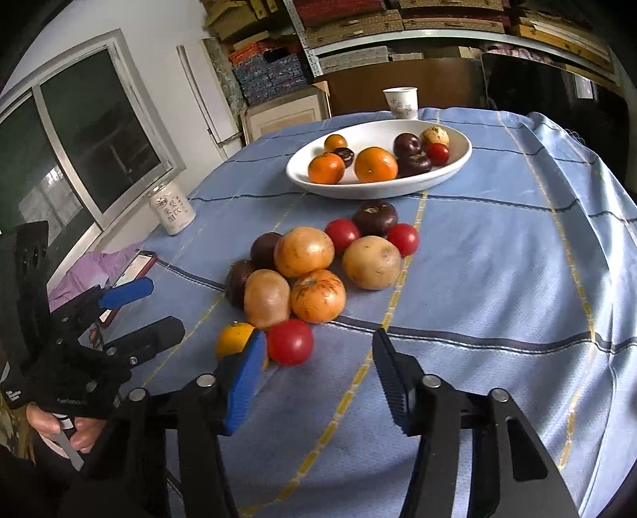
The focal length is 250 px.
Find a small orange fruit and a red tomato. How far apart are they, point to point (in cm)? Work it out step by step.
Small orange fruit: pixel (233, 339), depth ≈ 14.4 cm
Red tomato: pixel (289, 341), depth ≈ 14.5 cm
Offset in the image plane ≈ 3.6 cm
Depth offset = 14.5 - 14.4 = 0.1 cm
Straight-line distance = √(offset in the image plane² + depth offset²) = √(3.6² + 0.1²) = 3.6 cm
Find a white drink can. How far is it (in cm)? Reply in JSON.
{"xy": [171, 209], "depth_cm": 34.9}
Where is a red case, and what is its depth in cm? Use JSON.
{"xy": [133, 269], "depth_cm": 34.0}
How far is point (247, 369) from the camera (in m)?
0.089
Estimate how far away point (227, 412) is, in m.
0.065
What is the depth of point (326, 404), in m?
0.130
